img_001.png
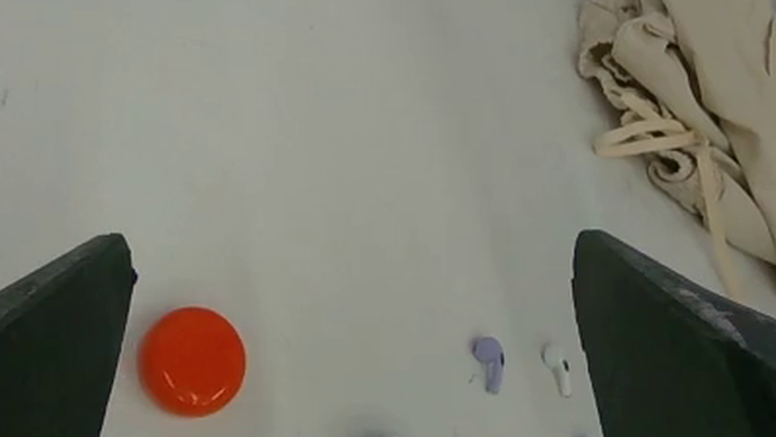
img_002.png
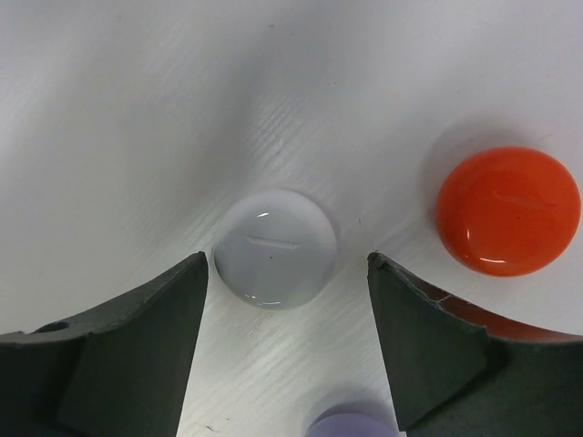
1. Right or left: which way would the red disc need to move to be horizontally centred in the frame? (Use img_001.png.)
right
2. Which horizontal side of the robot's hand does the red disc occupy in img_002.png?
right
